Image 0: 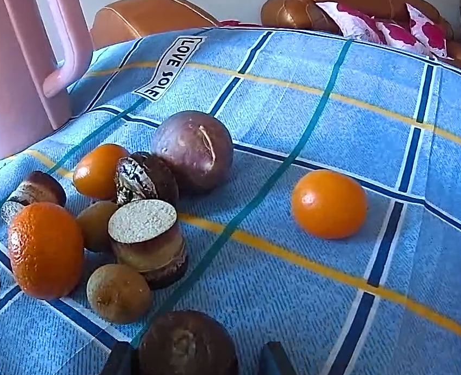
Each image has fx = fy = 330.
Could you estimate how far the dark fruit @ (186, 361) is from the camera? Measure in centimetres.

9.3cm.

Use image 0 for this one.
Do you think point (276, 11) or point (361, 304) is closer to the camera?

Point (361, 304).

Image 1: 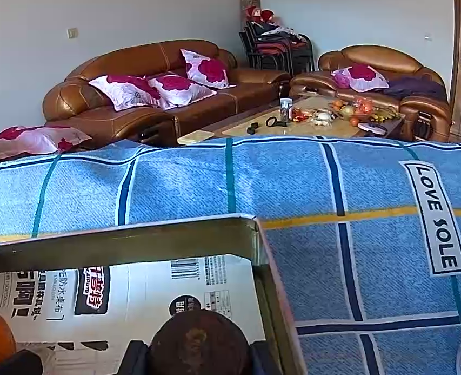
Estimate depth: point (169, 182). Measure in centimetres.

24.7cm.

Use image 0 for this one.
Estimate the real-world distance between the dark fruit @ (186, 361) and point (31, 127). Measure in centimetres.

29.2cm.

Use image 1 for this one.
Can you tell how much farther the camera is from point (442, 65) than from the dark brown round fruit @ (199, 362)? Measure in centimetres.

292.4cm.

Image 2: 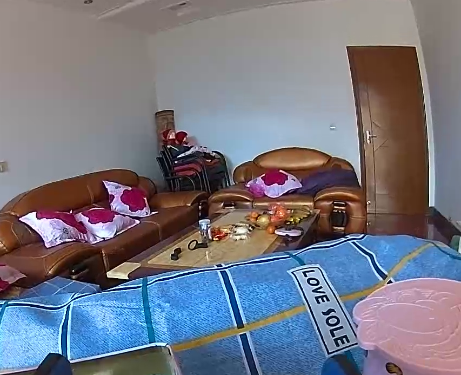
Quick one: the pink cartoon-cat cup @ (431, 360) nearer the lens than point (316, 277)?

Yes.

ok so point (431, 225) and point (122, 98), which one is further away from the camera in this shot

Point (122, 98).

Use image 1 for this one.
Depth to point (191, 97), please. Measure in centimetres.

236.5cm.

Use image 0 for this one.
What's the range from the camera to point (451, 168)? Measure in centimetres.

20.6cm.

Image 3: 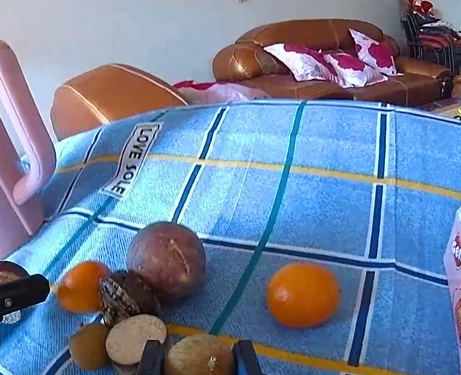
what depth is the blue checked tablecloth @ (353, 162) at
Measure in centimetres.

26.0cm.

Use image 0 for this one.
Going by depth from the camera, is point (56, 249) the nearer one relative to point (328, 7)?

Yes.

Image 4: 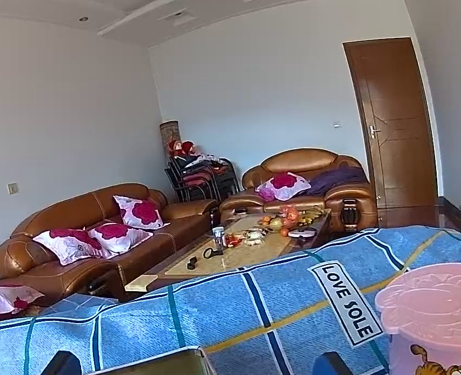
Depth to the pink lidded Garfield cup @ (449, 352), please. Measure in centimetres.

12.7cm.

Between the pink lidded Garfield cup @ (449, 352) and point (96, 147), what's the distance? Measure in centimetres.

359.5cm.

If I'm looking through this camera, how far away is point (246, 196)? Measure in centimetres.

341.6cm.

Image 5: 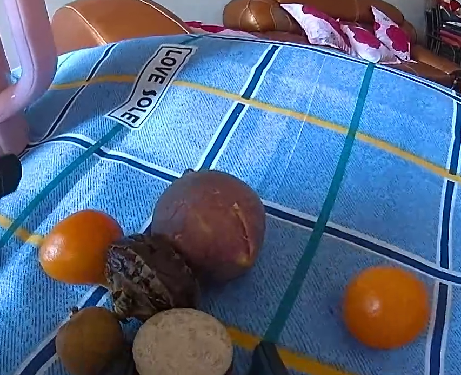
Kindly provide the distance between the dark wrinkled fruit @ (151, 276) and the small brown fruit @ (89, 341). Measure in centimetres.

3.2cm.

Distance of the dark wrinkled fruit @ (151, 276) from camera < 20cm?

Yes.

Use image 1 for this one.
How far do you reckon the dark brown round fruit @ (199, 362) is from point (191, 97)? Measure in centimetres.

239.5cm.

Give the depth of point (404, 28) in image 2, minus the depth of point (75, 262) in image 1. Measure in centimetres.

324.7cm.

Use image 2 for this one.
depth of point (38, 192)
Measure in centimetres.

239.9cm.

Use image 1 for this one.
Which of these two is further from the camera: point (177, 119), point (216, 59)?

Point (216, 59).

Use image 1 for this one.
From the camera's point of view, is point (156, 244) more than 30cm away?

No.

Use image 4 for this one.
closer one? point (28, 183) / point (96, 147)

Point (28, 183).

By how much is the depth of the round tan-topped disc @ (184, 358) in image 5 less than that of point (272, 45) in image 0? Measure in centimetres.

20.8cm.

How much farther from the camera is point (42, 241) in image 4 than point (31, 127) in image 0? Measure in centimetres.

177.7cm.

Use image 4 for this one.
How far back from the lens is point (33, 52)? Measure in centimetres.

269.2cm.

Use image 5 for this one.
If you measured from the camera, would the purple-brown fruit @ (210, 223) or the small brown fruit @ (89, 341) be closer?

The small brown fruit.

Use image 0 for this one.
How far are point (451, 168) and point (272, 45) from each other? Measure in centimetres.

18.9cm.

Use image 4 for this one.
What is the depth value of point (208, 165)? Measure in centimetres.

391.3cm.

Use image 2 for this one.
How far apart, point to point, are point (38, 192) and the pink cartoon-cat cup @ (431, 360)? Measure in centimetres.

280.9cm.

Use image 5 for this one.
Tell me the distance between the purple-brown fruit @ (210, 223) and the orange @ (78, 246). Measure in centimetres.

5.9cm.

